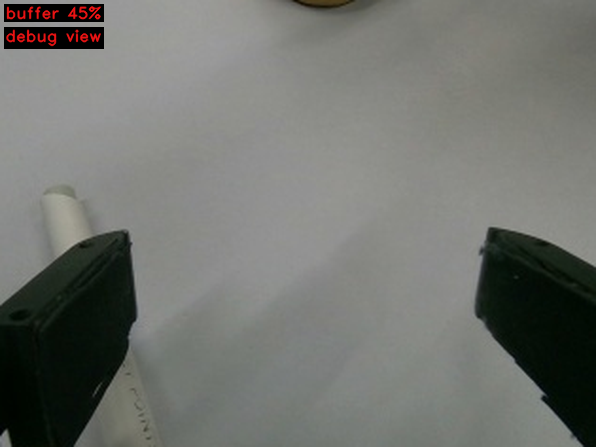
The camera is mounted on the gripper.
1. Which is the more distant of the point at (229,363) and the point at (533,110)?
point at (533,110)
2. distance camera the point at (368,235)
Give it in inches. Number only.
5.9
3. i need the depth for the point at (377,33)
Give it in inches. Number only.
8.6
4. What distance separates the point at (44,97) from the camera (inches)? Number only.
6.5
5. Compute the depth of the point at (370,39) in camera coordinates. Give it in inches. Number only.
8.4
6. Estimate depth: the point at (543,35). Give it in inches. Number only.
9.3
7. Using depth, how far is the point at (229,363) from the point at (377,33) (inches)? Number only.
7.2
